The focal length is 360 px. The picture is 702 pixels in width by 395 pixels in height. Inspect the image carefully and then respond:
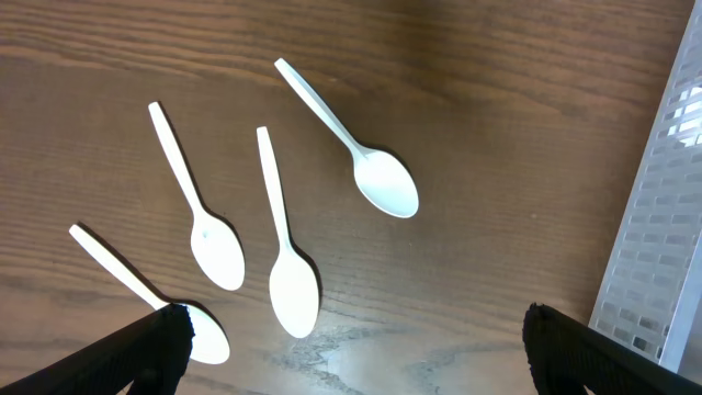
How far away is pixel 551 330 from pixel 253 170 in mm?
250

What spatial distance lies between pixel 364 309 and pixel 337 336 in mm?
30

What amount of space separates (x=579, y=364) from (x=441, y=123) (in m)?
0.23

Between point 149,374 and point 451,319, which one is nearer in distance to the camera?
point 149,374

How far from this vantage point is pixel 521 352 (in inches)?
10.79

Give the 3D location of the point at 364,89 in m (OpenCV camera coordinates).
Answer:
(0.009, -0.089, 0.290)

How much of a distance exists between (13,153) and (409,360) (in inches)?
14.70

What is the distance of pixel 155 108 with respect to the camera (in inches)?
11.66

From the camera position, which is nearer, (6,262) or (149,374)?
(149,374)

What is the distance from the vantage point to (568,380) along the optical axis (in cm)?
8.0

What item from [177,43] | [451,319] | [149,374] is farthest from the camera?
[177,43]

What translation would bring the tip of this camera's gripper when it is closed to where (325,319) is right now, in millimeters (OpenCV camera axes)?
(-22, 63, 187)

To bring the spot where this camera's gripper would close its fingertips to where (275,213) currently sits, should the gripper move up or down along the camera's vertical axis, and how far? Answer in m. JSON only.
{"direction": "up", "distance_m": 0.022}

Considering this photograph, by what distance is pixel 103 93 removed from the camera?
0.983 feet

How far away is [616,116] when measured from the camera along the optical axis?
0.28m

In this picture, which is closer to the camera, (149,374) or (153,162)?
(149,374)

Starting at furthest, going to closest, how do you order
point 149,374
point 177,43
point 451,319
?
point 177,43 → point 451,319 → point 149,374

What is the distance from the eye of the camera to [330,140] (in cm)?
28.9

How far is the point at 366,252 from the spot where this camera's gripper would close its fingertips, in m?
0.19

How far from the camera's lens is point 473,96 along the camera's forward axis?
0.936 feet

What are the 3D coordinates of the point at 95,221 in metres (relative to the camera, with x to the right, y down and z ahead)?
(-0.215, 0.019, 0.295)

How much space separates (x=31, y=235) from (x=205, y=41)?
8.65 inches

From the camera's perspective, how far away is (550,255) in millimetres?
277

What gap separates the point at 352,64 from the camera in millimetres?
291

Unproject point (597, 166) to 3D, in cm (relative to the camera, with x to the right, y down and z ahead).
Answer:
(19.2, -2.5, 27.8)

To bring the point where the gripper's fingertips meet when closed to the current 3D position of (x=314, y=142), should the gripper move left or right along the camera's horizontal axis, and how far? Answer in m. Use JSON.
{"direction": "left", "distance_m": 0.031}

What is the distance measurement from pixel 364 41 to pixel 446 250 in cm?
18.2
